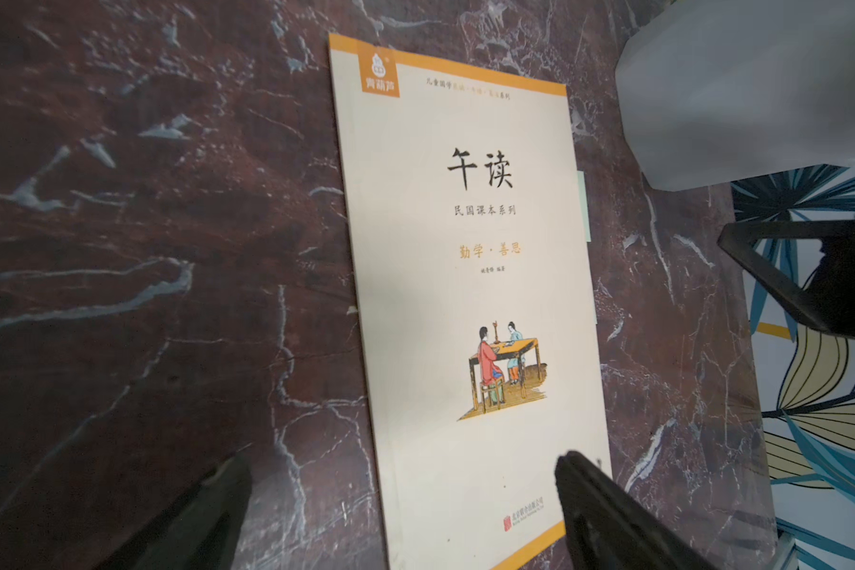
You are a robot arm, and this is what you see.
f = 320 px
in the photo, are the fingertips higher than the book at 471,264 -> No.
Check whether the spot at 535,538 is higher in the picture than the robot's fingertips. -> No.
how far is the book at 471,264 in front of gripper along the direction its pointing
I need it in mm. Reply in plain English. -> The forward offset of the book at 471,264 from the gripper's fingertips along the approach axis is 106 mm.
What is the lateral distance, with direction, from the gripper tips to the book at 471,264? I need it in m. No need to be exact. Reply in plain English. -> The left/right displacement of the book at 471,264 relative to the tool tip is 0.04 m right.
